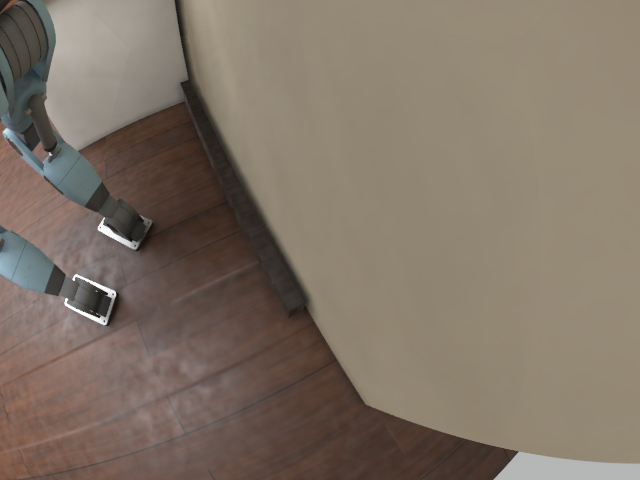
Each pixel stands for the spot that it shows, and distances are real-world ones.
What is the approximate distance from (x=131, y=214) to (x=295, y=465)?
935mm

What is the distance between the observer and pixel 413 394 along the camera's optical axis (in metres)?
0.386

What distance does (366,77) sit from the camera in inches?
7.82

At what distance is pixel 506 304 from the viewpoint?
16.8 centimetres

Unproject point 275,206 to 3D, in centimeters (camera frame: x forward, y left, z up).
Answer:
(64.4, 10.3, 7.8)

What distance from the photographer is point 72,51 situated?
618 mm

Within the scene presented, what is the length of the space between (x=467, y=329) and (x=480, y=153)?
0.510ft

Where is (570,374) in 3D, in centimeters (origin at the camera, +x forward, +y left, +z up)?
(12.3, -17.4, -9.3)

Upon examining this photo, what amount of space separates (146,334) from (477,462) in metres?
1.203

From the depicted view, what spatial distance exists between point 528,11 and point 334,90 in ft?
0.638

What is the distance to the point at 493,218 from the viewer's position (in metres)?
0.155

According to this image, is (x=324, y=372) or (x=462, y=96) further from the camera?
(x=324, y=372)

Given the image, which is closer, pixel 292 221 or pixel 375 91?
pixel 375 91

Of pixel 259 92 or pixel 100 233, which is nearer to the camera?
pixel 259 92

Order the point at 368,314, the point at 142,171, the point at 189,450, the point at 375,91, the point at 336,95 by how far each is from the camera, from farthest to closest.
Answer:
1. the point at 142,171
2. the point at 189,450
3. the point at 368,314
4. the point at 336,95
5. the point at 375,91

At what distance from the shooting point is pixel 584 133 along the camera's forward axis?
0.266 feet

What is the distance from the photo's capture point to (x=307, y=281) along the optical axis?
68.0 centimetres

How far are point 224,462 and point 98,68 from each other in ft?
5.004

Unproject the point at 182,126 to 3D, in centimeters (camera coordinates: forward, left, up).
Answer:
(111.7, 63.3, 52.3)

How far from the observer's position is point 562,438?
5.18 inches

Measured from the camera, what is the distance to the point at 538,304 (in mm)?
141

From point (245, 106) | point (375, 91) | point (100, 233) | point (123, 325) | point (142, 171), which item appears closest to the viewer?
point (375, 91)

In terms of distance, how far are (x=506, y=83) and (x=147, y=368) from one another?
97.9 cm
